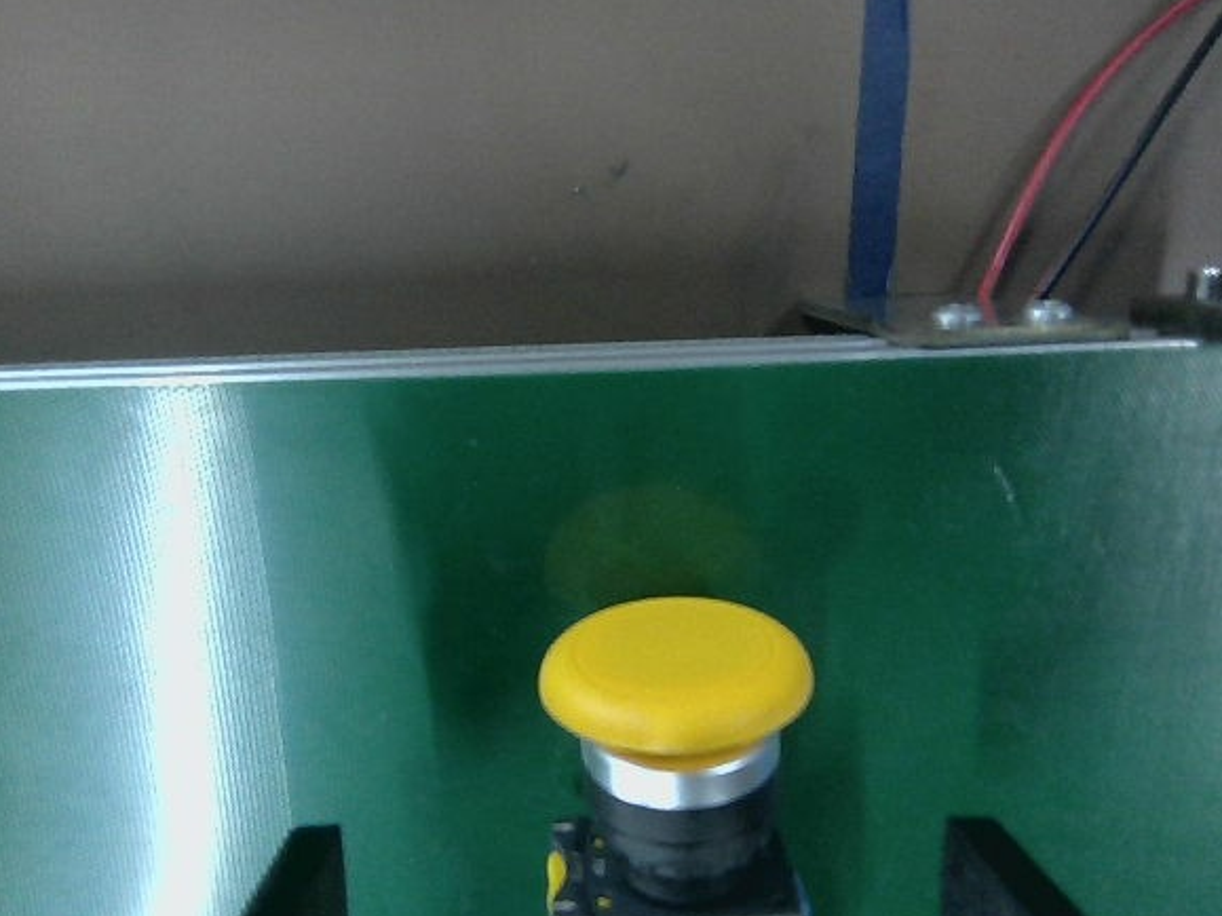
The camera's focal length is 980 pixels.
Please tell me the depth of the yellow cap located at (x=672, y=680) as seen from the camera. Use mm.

It's about 135 millimeters away.

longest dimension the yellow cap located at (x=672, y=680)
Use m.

Roughly 0.039 meters.

